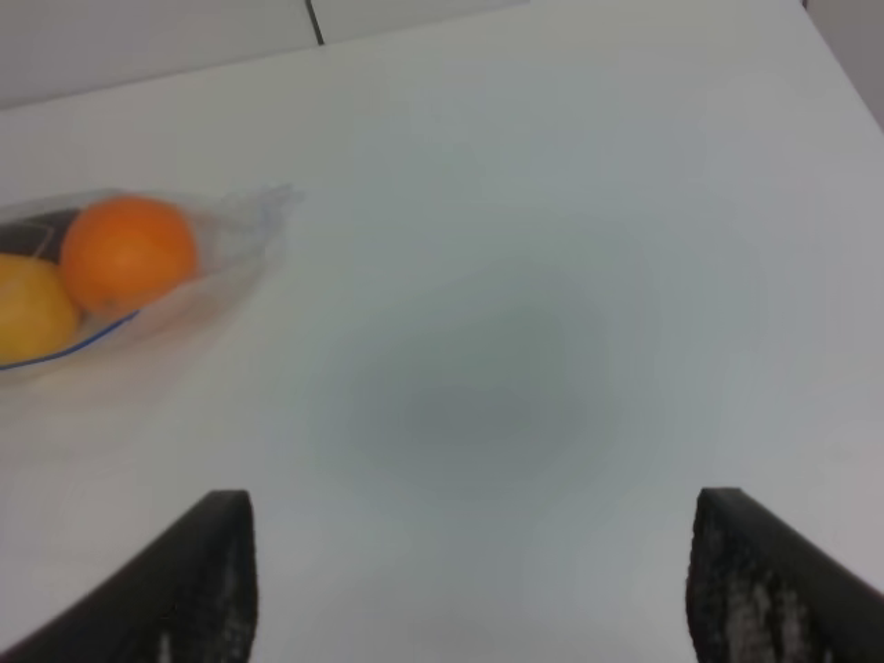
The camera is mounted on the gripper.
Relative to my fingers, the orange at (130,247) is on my left.
